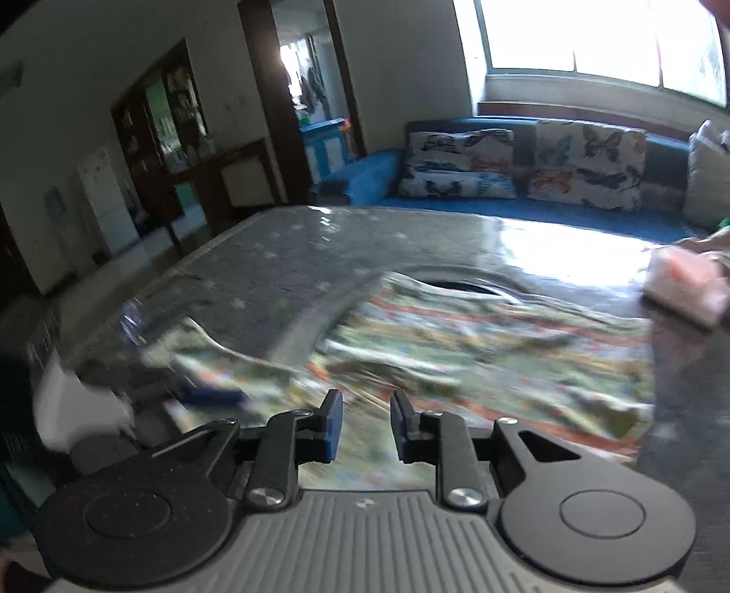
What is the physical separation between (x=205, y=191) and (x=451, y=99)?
2.329 meters

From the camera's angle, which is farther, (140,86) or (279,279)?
(140,86)

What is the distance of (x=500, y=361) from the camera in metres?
0.293

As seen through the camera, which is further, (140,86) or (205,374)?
(140,86)

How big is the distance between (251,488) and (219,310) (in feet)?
1.494

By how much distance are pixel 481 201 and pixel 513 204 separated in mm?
159

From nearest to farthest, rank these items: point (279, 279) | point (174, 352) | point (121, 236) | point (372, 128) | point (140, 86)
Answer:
point (174, 352)
point (279, 279)
point (372, 128)
point (140, 86)
point (121, 236)

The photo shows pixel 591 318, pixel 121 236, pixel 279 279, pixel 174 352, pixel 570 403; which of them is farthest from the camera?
pixel 121 236

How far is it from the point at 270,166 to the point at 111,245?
2663 millimetres

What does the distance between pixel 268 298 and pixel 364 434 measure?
28.5 cm

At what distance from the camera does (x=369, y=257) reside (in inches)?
19.96

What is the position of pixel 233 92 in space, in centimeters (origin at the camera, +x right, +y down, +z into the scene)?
(-111.9, -190.5, 228.4)

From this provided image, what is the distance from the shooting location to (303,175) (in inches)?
107.00

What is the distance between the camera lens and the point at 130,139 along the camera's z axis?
3324 mm

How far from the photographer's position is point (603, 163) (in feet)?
3.989

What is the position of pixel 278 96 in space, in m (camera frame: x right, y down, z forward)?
(-0.694, -1.768, 2.267)

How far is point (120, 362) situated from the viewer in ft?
1.357

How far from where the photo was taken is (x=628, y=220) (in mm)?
1135

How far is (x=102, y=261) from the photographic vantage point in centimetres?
354.2

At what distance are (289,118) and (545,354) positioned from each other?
2827mm

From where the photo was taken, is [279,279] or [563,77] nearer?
[279,279]

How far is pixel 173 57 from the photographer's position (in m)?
2.291

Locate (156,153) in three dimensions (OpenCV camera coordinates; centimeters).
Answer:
(-267.1, -208.4, 340.4)
